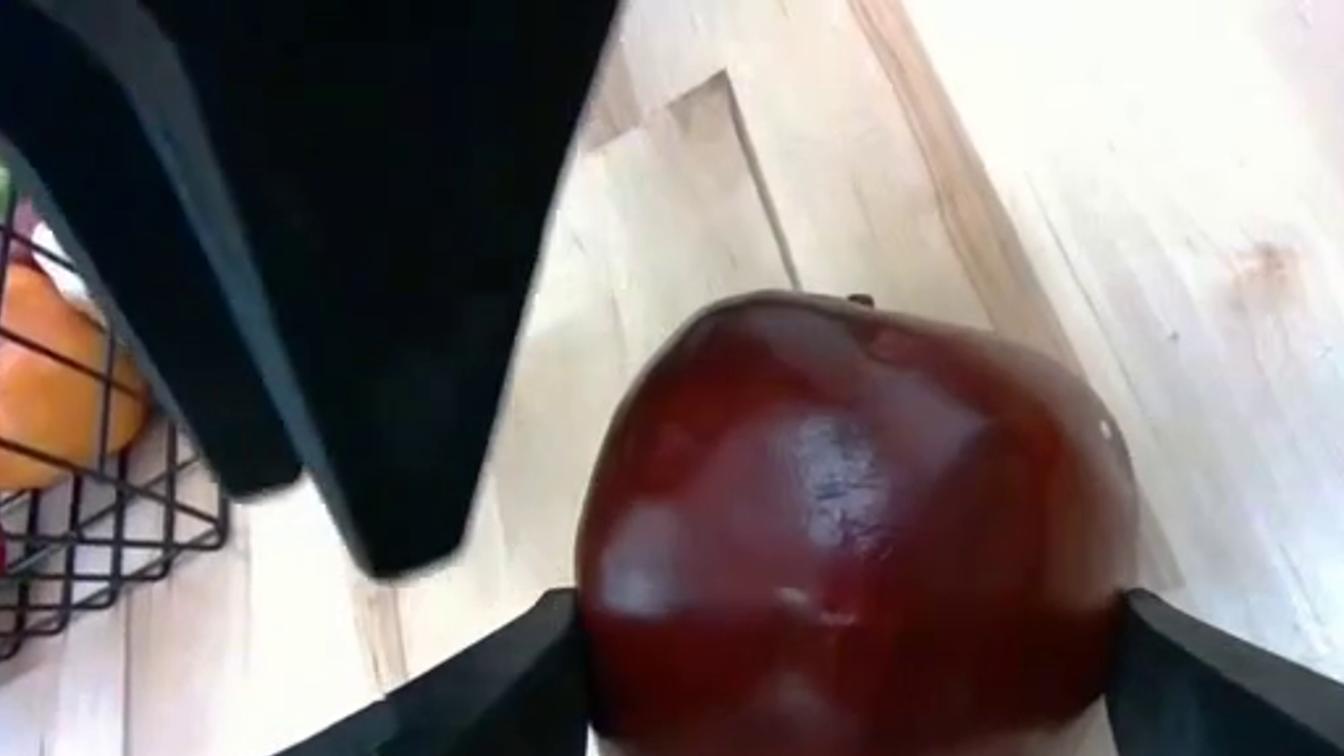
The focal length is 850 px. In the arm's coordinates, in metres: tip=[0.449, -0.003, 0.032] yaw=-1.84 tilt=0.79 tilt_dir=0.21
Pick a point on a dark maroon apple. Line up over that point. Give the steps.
Dark maroon apple: at (843, 605)
Going straight down, the gripper lands at: (852, 628)
Gap right in the image ≈ 0.008 m
Gap up in the image ≈ -0.002 m
Image right, in the arm's axes = (cos(yaw), sin(yaw)) = (cos(-1.84), sin(-1.84)) = (-0.266, -0.964)
Image up, in the arm's axes = (-sin(yaw), cos(yaw)) = (0.964, -0.266)
Move = gap right × image right + gap up × image up = 0.008 × (-0.266, -0.964) + (-0.002) × (0.964, -0.266) = (-0.004, -0.007) m
New position = tip + move = (0.449, -0.003) + (-0.004, -0.007) = (0.445, -0.010) m
Distance to move = √((-0.004)² + (-0.007)²) = 0.008 m
Lined up to begin with (within 0.02 m)? 0.008 < 0.02, so yes
